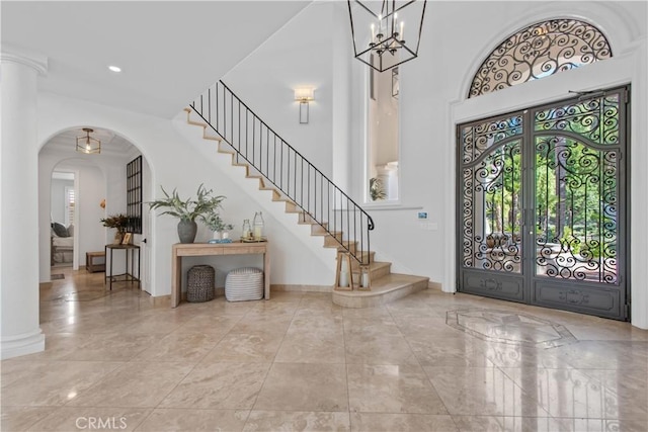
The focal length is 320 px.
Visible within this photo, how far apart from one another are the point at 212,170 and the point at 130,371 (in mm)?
3170

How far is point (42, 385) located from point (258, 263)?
3088 mm

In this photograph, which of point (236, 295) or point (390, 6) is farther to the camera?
point (390, 6)

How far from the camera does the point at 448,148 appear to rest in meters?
5.05

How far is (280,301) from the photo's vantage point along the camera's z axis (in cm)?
460

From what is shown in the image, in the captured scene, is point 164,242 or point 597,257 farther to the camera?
point 164,242

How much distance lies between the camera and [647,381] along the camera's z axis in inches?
91.3

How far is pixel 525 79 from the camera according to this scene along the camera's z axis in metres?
4.35

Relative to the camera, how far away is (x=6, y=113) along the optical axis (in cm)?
273

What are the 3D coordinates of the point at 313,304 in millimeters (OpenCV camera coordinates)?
(-150, 1245, 4480)

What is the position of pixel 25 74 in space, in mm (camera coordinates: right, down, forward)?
(-2667, -1268, 2836)

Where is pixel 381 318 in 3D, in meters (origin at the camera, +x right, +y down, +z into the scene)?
(0.69, 1.24, 3.85)

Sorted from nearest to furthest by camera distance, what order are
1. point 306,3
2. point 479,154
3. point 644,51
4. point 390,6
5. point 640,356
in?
point 306,3 → point 640,356 → point 644,51 → point 479,154 → point 390,6

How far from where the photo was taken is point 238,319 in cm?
382

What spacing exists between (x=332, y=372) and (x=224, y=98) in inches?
209

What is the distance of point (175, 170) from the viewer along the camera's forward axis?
4.69 meters

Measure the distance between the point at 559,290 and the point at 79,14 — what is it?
18.8 feet

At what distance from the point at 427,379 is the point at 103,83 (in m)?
4.32

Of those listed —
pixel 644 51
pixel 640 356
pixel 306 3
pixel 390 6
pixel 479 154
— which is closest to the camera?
pixel 306 3

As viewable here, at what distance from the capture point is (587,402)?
207 cm

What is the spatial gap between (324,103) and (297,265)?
11.3 ft

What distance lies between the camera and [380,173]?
6.93 meters
